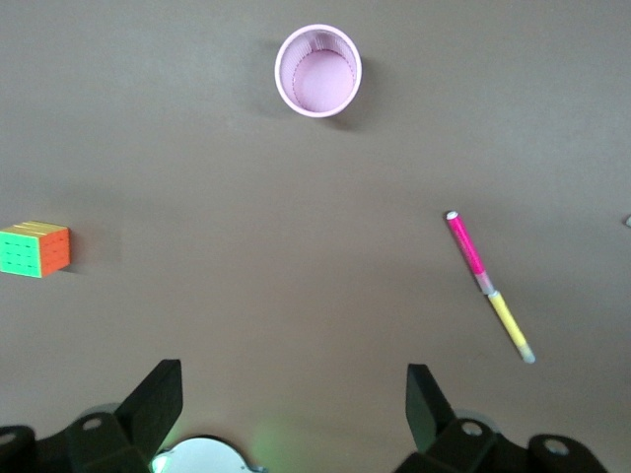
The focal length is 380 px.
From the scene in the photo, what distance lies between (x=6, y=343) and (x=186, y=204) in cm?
40.6

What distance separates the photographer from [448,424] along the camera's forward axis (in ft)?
0.366

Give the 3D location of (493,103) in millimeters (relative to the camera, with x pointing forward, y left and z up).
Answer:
(479, -221, 172)

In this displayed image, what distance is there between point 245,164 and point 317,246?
0.152m

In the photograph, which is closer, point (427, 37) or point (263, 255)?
point (427, 37)

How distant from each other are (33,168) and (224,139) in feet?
0.933

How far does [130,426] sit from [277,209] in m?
0.431

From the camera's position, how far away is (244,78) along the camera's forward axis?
0.489 meters

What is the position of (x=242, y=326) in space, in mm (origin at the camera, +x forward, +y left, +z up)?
(589, 118, -133)

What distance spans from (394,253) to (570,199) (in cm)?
24.2

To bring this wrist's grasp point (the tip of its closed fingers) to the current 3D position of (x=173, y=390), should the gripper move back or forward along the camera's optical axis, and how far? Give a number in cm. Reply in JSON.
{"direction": "back", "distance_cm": 2.1}

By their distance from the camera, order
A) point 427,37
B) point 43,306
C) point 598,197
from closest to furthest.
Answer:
point 427,37
point 598,197
point 43,306

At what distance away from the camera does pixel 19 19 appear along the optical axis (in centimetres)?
48.7

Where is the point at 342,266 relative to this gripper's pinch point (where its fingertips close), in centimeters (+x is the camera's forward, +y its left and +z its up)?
(38.6, -4.5, 2.5)

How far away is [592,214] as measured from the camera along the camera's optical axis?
0.509m

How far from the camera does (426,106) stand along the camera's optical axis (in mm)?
484

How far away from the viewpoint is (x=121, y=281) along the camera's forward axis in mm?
581

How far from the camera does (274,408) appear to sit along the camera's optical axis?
628mm

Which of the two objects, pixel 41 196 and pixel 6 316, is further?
pixel 6 316

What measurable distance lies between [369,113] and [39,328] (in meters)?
0.614

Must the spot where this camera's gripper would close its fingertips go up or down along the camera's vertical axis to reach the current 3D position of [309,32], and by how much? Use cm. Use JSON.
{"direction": "up", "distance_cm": 27.4}

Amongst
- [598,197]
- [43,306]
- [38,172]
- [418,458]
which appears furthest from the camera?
[43,306]

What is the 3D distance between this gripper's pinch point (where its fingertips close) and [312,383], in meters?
0.475

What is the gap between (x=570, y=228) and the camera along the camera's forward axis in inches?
20.29

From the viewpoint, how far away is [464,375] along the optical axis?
1.927 ft

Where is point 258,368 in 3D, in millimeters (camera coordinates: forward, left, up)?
(608, 95, -203)

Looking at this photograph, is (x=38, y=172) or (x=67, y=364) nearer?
(x=38, y=172)
